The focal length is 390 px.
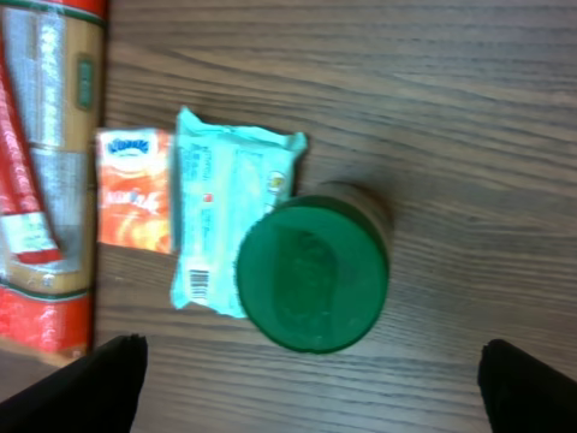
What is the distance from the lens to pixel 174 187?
0.238m

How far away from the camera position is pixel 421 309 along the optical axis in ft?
0.771

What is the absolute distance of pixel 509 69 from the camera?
0.198m

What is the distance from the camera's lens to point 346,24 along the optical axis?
8.51 inches

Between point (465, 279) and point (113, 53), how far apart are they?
26.3 centimetres

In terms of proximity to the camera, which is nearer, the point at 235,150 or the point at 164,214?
the point at 235,150

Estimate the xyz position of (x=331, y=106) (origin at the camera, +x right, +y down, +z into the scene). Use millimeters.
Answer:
(25, -64, 227)

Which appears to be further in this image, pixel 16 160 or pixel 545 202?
pixel 16 160

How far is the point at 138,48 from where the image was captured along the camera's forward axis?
25.3cm

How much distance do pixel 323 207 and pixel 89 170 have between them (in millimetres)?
179

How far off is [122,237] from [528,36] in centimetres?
25.8

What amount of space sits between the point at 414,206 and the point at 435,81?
0.071 meters

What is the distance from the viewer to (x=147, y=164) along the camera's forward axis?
0.770 ft

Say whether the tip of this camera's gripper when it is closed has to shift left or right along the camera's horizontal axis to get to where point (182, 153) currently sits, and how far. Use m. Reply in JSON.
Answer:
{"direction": "left", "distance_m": 0.067}

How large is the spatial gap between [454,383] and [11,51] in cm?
33.2

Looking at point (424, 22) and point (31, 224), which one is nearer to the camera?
point (424, 22)

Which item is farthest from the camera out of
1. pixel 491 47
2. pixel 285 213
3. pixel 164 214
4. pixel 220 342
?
pixel 220 342

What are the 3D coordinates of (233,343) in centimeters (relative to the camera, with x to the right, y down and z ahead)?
(-3.8, 8.9, 27.5)

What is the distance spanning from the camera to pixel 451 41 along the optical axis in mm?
203

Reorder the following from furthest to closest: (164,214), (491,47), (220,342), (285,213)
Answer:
(220,342) > (164,214) > (491,47) > (285,213)

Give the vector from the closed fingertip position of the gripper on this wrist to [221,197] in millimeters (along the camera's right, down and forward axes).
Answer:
(-44, -45, 133)

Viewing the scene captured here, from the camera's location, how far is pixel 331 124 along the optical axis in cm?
22.9

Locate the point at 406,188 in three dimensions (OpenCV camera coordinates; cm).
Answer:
(6.9, -1.7, 22.4)

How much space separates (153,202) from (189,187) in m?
0.026

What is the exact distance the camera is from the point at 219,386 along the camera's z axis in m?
0.286

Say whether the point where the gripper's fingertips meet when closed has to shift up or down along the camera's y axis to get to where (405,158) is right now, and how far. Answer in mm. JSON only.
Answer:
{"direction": "up", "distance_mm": 68}

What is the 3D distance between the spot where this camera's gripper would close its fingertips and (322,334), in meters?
0.072
